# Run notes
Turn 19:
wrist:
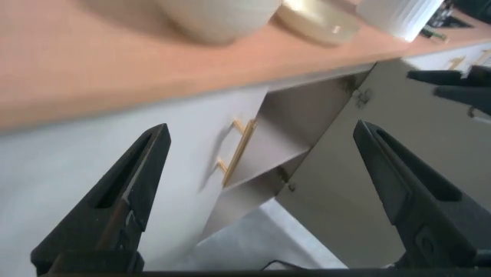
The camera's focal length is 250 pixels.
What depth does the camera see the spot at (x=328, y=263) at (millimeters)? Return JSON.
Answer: {"result_mm": 998}
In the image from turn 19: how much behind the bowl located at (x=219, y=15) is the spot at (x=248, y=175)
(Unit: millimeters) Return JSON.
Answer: {"result_mm": 439}
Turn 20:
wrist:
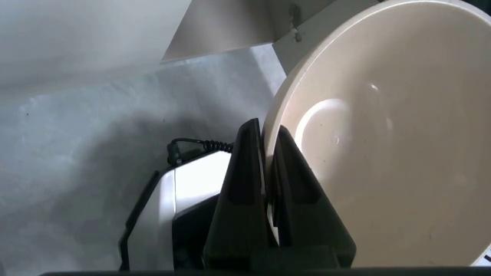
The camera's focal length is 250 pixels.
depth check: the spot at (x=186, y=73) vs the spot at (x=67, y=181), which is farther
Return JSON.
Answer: {"result": "spot at (x=186, y=73)"}
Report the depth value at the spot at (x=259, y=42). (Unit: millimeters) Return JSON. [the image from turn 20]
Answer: {"result_mm": 760}
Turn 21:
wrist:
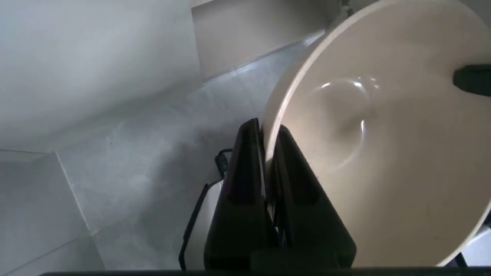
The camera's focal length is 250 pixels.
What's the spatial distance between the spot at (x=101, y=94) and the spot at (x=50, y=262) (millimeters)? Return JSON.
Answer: {"result_mm": 364}
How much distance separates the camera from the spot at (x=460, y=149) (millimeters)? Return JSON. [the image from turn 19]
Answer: {"result_mm": 559}
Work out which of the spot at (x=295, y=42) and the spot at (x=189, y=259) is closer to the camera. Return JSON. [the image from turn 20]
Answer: {"result": "spot at (x=189, y=259)"}
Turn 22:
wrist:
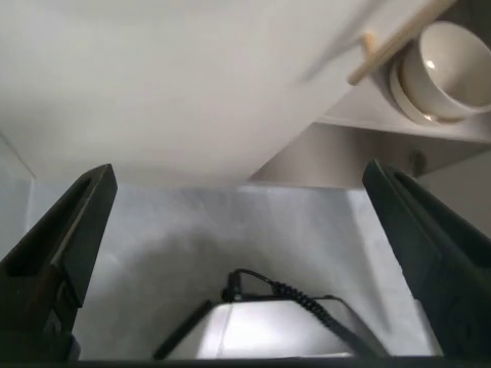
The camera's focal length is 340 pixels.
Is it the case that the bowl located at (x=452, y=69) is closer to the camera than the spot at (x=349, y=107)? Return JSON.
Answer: {"result": false}
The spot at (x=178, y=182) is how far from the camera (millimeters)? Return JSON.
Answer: {"result_mm": 672}
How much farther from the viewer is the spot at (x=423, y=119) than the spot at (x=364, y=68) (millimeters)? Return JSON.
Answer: {"result_mm": 230}
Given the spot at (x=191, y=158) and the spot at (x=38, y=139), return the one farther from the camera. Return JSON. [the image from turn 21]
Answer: {"result": "spot at (x=191, y=158)"}
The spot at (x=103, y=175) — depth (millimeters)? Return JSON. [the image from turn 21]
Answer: {"result_mm": 672}
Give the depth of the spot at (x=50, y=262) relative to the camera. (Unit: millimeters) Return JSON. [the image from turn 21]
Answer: {"result_mm": 502}
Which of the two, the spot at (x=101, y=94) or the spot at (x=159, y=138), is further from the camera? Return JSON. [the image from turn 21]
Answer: {"result": "spot at (x=159, y=138)"}
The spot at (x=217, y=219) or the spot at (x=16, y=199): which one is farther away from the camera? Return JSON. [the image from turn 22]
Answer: {"result": "spot at (x=217, y=219)"}
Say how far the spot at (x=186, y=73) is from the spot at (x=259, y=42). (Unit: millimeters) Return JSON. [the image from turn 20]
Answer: {"result_mm": 242}
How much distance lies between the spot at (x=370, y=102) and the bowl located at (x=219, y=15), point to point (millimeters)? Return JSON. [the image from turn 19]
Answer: {"result_mm": 560}
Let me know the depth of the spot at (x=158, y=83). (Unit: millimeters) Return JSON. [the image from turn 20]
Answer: {"result_mm": 719}
